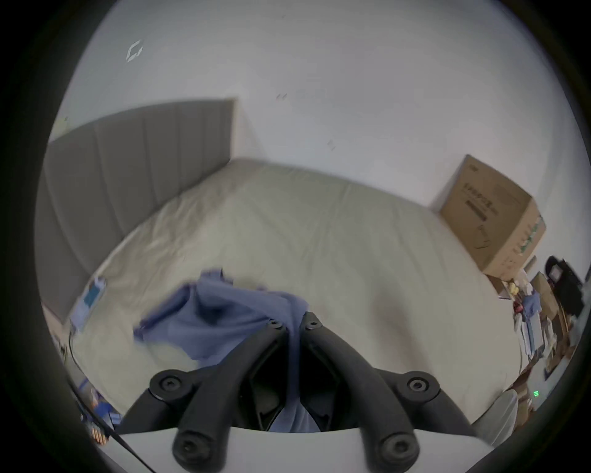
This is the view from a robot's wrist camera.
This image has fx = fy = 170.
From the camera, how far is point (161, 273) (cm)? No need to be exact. 31 centimetres
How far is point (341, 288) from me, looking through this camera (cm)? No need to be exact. 37 centimetres
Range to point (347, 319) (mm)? 318 millimetres
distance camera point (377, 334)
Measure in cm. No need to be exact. 30 centimetres
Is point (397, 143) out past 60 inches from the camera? no
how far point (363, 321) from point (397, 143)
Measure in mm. 970 millimetres
